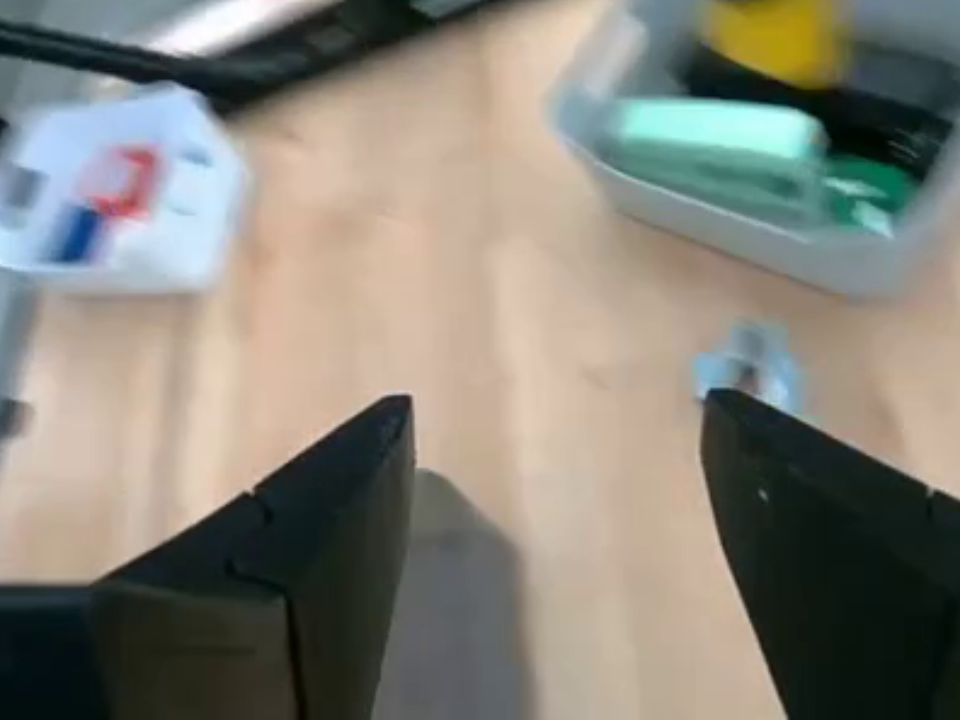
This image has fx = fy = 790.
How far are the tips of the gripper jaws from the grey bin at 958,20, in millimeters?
357 millimeters

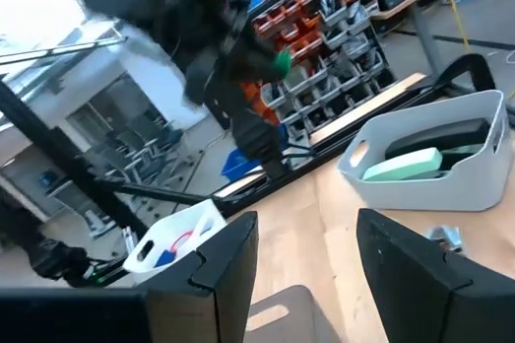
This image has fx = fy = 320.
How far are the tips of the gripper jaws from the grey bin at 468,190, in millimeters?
316 millimeters

